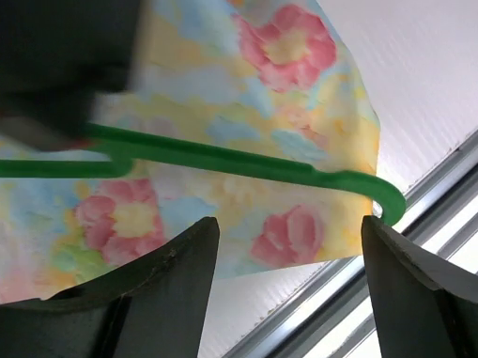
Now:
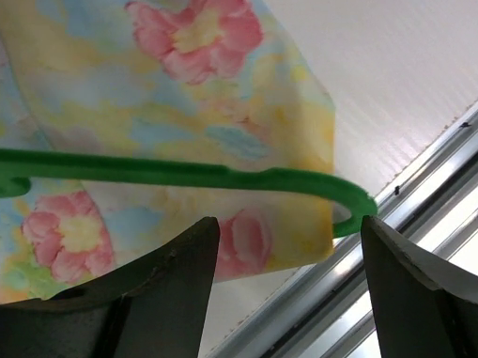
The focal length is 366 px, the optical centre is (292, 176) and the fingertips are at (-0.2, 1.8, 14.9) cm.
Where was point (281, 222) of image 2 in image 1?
[333, 218]
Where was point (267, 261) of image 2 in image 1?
[317, 252]
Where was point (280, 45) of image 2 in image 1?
[346, 67]
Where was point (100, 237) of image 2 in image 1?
[153, 224]
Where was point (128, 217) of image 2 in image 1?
[183, 207]
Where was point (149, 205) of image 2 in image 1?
[205, 197]
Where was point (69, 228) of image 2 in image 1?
[124, 214]
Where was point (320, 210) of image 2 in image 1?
[365, 209]
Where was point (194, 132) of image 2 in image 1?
[262, 134]
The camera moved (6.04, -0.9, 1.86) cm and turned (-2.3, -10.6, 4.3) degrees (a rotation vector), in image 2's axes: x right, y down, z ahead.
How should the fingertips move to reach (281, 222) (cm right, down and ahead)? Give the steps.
Same point in image 1: (333, 218)
Lens distortion: small
Without the rotation = (333, 218) rotated by (2.3, 10.6, -4.3) degrees = (406, 199)
Parallax in x = 406 - 281 = 125 px
Pixels from centre = 406 - 292 = 114 px
Depth = (focal length * move right - pixels from centre * move ahead) / parallax = (366 * 6.04 - 114 * 1.86) / 125 = (2210.64 - 212.04) / 125 = 1998.6 / 125 = 16.0 cm
Right of the camera = (x - centre x) * depth / focal length = (281 - 292) * 16.0 / 366 = -0.5 cm
Down from the camera = (y - centre y) * depth / focal length = (222 - 176) * 16.0 / 366 = 2.0 cm
Offset = (right, down, depth) - fingertips = (-0.5, 2.0, 16.0) - (-0.2, 1.8, 14.9) = (-0.3, 0.2, 1.1) cm
Would the fingertips close on that exact spot? yes
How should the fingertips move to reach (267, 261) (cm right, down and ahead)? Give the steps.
Same point in image 1: (317, 252)
Lens distortion: small
Without the rotation = (317, 252) rotated by (2.3, 10.6, -4.3) degrees = (391, 234)
Parallax in x = 391 - 267 = 124 px
Pixels from centre = 391 - 292 = 99 px
Depth = (focal length * move right - pixels from centre * move ahead) / parallax = (366 * 6.04 - 99 * 1.86) / 124 = (2210.64 - 184.14) / 124 = 2026.5 / 124 = 16.3 cm
Right of the camera = (x - centre x) * depth / focal length = (267 - 292) * 16.3 / 366 = -1.1 cm
Down from the camera = (y - centre y) * depth / focal length = (261 - 176) * 16.3 / 366 = 3.8 cm
Offset = (right, down, depth) - fingertips = (-1.1, 3.8, 16.3) - (-0.2, 1.8, 14.9) = (-0.9, 2.0, 1.4) cm
Would the fingertips close on that exact spot? no
